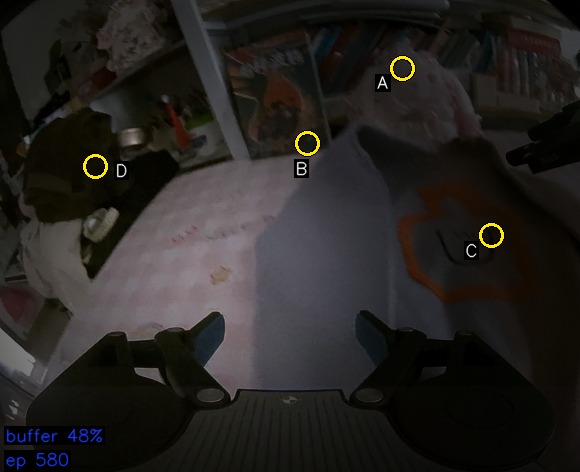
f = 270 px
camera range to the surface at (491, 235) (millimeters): 222
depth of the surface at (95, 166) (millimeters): 447
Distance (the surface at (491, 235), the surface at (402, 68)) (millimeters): 304
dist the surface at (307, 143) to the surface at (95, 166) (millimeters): 449
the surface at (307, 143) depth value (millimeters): 468
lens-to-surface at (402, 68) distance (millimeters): 341
